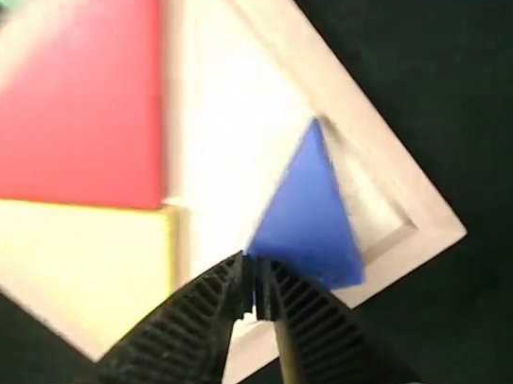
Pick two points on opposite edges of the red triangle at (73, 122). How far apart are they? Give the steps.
Actual size ≈ 5.3 cm
Edge pixels: (73, 18), (73, 202)
Size in pixels = 202 - 18 = 184 px
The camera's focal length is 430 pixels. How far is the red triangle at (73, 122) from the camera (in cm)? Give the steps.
Depth = focal length · actual size / size in pixels = 430 · 5.3 / 184 = 12.4 cm
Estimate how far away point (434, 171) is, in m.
0.13
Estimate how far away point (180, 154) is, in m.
0.13
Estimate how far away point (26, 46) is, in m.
0.11
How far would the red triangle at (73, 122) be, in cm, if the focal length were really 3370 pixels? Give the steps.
Depth = focal length · actual size / size in pixels = 3370 · 5.3 / 184 = 97.1 cm
